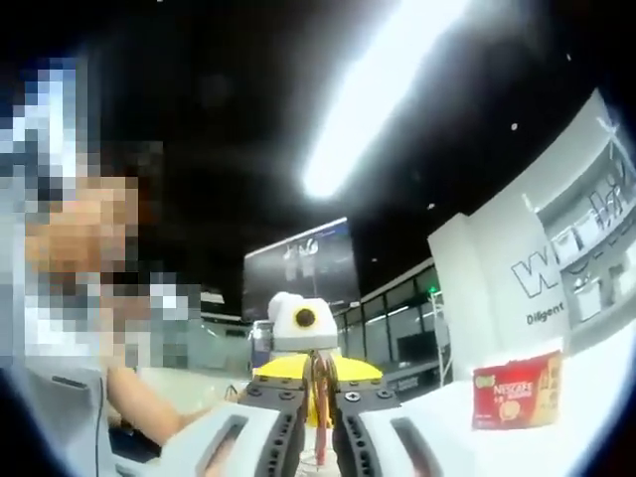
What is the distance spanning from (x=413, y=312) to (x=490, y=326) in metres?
1.89

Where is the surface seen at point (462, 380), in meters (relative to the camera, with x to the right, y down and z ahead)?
(1.781, 1.538, 1.814)

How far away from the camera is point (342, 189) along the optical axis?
219.5 cm

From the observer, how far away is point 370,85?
3.677 feet

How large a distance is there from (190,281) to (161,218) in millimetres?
1932

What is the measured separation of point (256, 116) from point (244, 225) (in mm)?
1487

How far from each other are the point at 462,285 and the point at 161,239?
444.1cm

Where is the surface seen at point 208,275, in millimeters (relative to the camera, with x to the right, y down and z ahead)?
(-2165, 378, 3687)

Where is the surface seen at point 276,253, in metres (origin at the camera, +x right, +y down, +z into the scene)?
(-0.194, -0.011, 0.946)

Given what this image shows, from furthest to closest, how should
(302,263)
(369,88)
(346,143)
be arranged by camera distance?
(346,143)
(369,88)
(302,263)

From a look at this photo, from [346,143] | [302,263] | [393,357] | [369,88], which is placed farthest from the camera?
[393,357]

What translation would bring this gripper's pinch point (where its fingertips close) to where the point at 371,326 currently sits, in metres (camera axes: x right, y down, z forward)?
(1.193, 1.570, 4.455)

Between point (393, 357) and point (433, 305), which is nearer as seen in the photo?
point (433, 305)

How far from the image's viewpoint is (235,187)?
212.5cm

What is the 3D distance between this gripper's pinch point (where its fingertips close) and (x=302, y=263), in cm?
72.2

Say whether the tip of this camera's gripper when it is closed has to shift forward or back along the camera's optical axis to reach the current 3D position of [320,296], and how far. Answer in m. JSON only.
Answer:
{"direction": "forward", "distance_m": 0.625}

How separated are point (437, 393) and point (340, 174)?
194.2 cm

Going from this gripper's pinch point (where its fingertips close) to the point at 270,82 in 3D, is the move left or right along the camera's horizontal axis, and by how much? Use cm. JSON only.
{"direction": "left", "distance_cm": 39.6}

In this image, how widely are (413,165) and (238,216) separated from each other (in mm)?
2153

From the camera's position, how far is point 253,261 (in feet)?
3.33

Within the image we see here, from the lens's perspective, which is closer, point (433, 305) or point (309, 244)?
point (309, 244)

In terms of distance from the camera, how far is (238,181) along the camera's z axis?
6.758 ft

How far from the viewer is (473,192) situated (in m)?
2.08

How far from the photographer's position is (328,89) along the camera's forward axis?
1.29m

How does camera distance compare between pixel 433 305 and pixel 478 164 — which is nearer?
pixel 478 164

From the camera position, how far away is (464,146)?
61.88 inches

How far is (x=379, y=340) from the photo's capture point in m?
4.24
